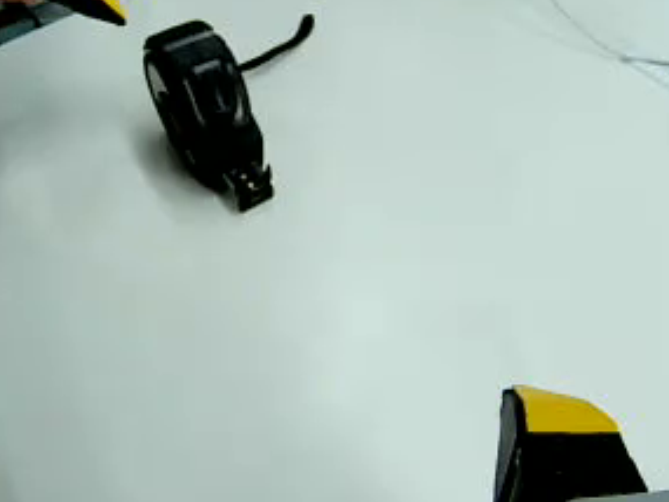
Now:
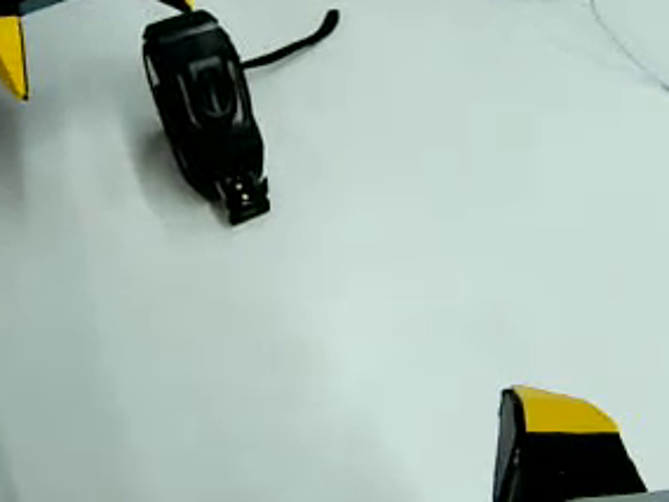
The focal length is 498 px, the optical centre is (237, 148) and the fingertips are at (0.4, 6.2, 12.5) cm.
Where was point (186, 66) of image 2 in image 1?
[191, 70]
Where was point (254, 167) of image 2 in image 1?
[256, 158]
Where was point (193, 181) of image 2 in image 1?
[199, 176]
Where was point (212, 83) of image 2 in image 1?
[216, 83]
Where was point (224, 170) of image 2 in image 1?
[229, 163]
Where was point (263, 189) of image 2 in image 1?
[266, 176]
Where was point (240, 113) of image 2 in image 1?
[240, 110]
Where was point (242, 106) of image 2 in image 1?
[242, 104]
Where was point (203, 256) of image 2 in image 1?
[211, 246]
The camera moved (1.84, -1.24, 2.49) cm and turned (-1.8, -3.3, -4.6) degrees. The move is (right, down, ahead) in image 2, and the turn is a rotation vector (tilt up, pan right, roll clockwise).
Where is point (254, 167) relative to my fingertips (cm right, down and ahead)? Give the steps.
Same point in image 1: (256, 158)
Lens distortion: small
Without the rotation = (256, 158) rotated by (1.8, 3.3, 4.6) degrees = (285, 145)
Parallax in x = 285 - 254 = 31 px
Pixels from centre = 285 - 237 = 48 px
Depth = (focal length * move right - pixels from centre * move ahead) / parallax = (498 * 1.84 - 48 * 2.49) / 31 = (916.32 - 119.52) / 31 = 796.8 / 31 = 25.7 cm
Right of the camera = (x - centre x) * depth / focal length = (254 - 237) * 25.7 / 498 = 0.9 cm
Down from the camera = (y - centre y) * depth / focal length = (167 - 148) * 25.7 / 498 = 1.0 cm
From the fingertips = (right, down, depth) - fingertips = (0.9, 1.0, 25.7) - (0.4, 6.2, 12.5) = (0.5, -5.2, 13.2) cm
Is that point where the fingertips would close? no
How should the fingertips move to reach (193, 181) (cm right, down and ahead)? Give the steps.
Same point in image 1: (199, 176)
Lens distortion: small
Without the rotation = (199, 176) rotated by (1.8, 3.3, 4.6) degrees = (226, 158)
Parallax in x = 226 - 193 = 33 px
Pixels from centre = 226 - 237 = -11 px
Depth = (focal length * move right - pixels from centre * move ahead) / parallax = (498 * 1.84 - (-11) * 2.49) / 33 = (916.32 - (-27.39)) / 33 = 943.71 / 33 = 28.6 cm
Right of the camera = (x - centre x) * depth / focal length = (193 - 237) * 28.6 / 498 = -2.5 cm
Down from the camera = (y - centre y) * depth / focal length = (181 - 148) * 28.6 / 498 = 1.9 cm
From the fingertips = (right, down, depth) - fingertips = (-2.5, 1.9, 28.6) - (0.4, 6.2, 12.5) = (-2.9, -4.3, 16.1) cm
Is that point where the fingertips would close? no
